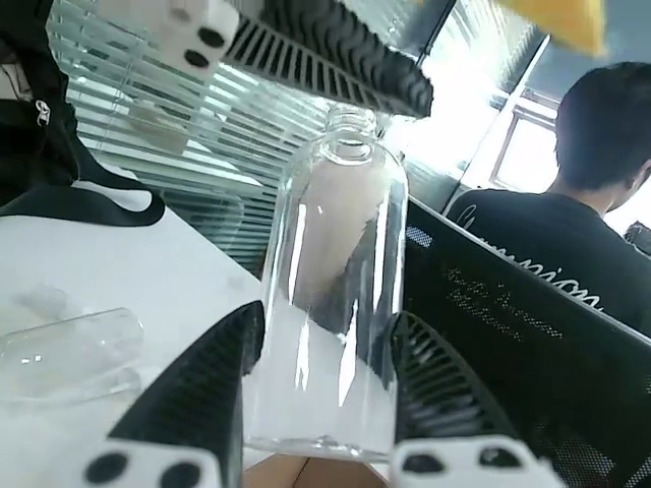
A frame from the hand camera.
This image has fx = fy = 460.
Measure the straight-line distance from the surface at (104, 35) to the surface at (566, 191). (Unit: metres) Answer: 0.907
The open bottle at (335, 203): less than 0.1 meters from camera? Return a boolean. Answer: false
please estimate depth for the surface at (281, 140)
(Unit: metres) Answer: 1.377
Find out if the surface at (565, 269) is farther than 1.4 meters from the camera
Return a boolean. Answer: false
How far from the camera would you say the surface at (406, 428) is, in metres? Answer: 0.085
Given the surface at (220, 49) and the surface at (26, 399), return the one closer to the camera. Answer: surface at (220, 49)
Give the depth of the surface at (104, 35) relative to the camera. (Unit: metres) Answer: 0.852
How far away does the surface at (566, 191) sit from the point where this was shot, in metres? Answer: 0.861
